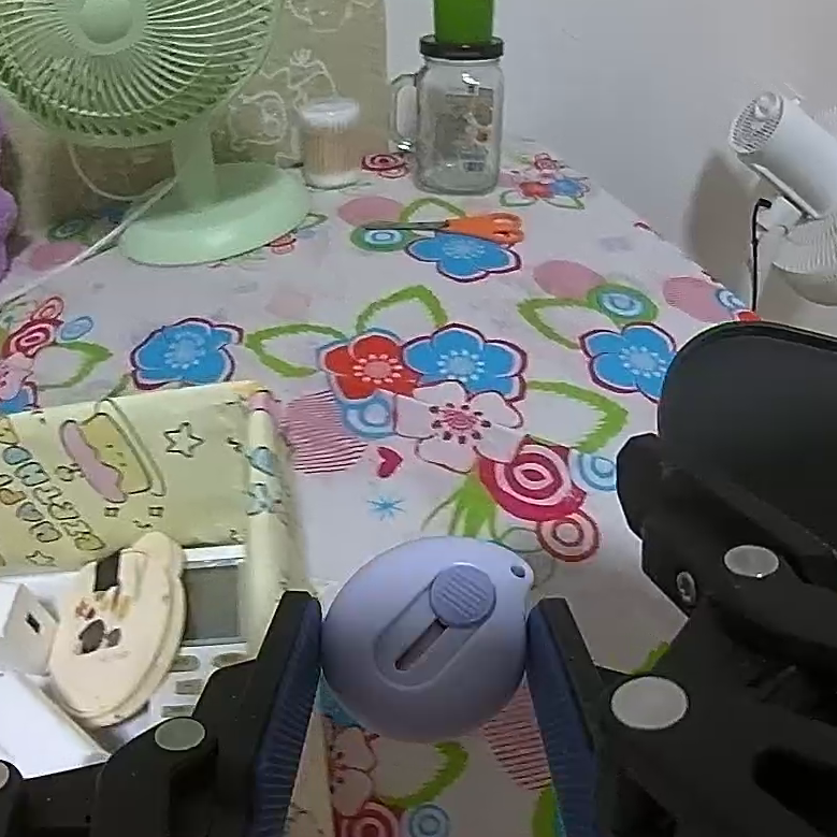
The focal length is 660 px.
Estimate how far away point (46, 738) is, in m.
0.17
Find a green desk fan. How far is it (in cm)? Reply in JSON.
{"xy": [138, 45], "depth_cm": 33.0}
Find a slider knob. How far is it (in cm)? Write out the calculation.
Pixel: (463, 596)
Edge pixels: (433, 610), (491, 580)
Size in the image = √((491 - 433)² + (610 - 580)²) = 65 px
Actual size ≈ 1.2 cm
Distance from the camera = focal length × actual size / size in the image = 660 × 1.2 / 65 = 12.2 cm
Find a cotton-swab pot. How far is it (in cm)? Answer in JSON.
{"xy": [331, 142], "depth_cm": 55.9}
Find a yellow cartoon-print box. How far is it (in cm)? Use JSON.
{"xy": [57, 459], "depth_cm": 22.8}
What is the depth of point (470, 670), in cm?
11.4
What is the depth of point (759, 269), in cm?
74.4
